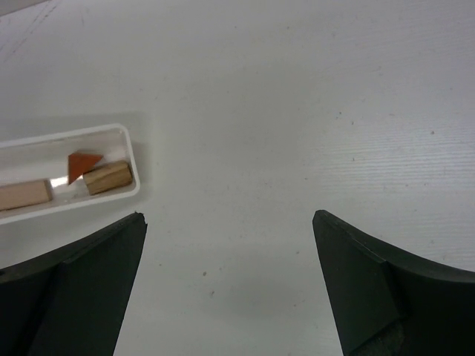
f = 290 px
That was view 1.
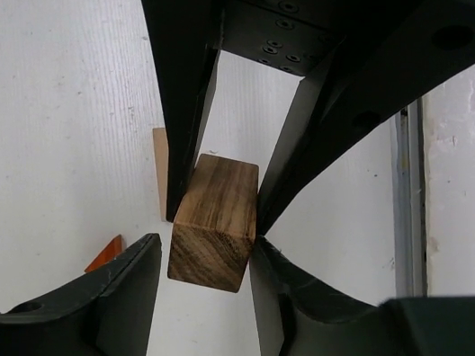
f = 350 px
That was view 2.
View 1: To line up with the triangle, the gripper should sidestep left.
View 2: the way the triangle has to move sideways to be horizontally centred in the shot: right.
